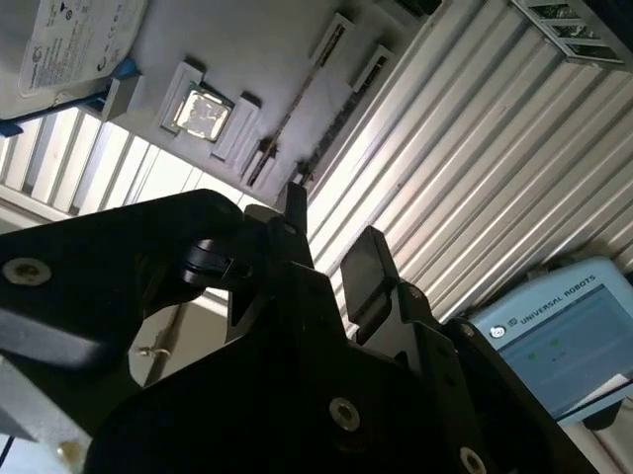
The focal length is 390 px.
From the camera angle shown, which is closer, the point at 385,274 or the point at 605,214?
the point at 385,274

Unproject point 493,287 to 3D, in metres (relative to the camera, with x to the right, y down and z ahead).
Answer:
(0.186, 0.054, 0.408)

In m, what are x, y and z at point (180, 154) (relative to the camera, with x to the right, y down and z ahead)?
(-0.111, -0.067, 0.319)

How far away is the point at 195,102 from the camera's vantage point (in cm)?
29.2

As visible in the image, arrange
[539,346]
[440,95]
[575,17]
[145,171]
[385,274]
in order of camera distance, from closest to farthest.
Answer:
[385,274], [575,17], [440,95], [145,171], [539,346]

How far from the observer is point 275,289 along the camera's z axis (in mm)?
93

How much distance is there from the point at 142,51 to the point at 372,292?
10.17 inches

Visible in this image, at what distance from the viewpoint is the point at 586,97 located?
1.034ft

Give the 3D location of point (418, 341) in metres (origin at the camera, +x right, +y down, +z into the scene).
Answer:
(0.024, 0.025, 0.092)

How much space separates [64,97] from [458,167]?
0.30 metres

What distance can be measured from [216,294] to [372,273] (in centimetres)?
29.7

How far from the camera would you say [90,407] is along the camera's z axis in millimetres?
60

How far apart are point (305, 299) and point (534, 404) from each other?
60 millimetres

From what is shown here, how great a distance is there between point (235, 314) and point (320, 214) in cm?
25.9

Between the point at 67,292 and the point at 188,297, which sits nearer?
the point at 67,292

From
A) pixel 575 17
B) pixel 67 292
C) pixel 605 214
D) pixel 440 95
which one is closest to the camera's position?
pixel 67 292

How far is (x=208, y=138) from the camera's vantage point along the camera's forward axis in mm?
309

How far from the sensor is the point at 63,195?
0.34 m

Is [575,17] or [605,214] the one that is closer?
[575,17]

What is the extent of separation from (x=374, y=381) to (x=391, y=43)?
27.2cm

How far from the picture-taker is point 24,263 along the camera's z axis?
0.218ft

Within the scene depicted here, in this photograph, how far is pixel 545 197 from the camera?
0.36 meters

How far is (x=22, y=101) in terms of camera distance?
0.19m
